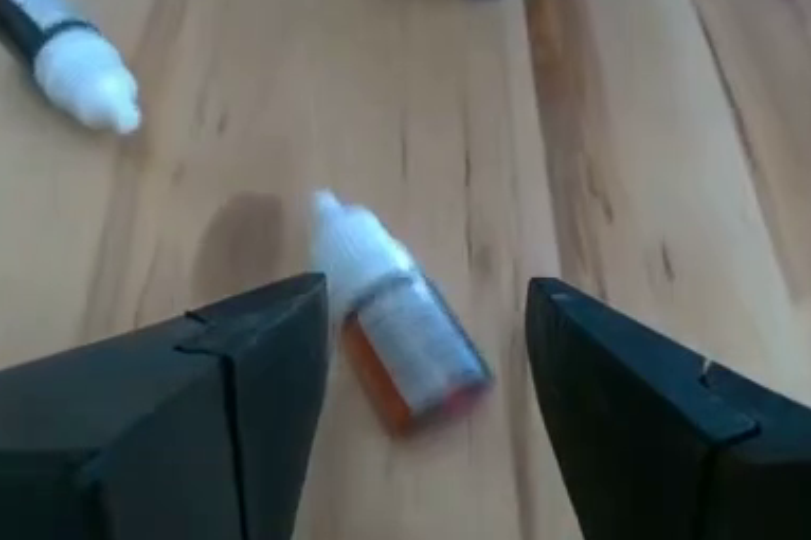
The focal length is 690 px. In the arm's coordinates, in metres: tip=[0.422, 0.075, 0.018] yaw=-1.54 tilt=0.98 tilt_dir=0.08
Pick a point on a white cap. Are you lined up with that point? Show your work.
White cap: at (356, 253)
Where the gripper would land if it went straight down: (435, 326)
Error right in the image ~ -0.014 m
Error up in the image ~ 0.014 m
Image right, in the arm's axes = (cos(yaw), sin(yaw)) = (cos(-1.54), sin(-1.54)) = (0.031, -1.000)
Image up, in the arm's axes = (-sin(yaw), cos(yaw)) = (1.000, 0.031)
Move = error right * image right + error up * image up = -0.014 * (0.031, -1.000) + 0.014 * (1.000, 0.031) = (0.014, 0.014) m
Goal = tip + move = (0.422, 0.075) + (0.014, 0.014) = (0.436, 0.089) m
Distance to move = sqrt(0.014**2 + 0.014**2) = 0.01980 m
Lined up (within 0.02 m)? 0.01980 < 0.02, so yes
